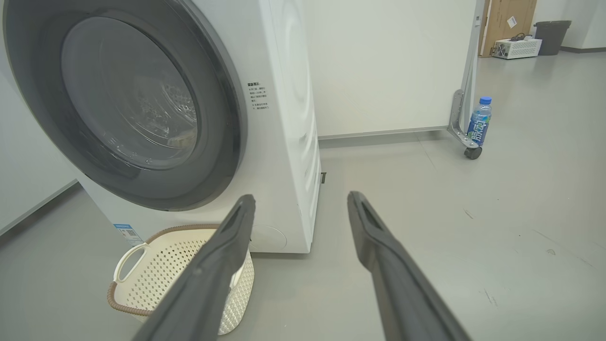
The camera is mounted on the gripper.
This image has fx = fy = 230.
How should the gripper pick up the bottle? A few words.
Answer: Grip its sides gently, keep upright
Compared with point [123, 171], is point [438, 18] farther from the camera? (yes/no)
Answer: yes
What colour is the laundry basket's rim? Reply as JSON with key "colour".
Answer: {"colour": "brown"}
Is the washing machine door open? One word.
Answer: No
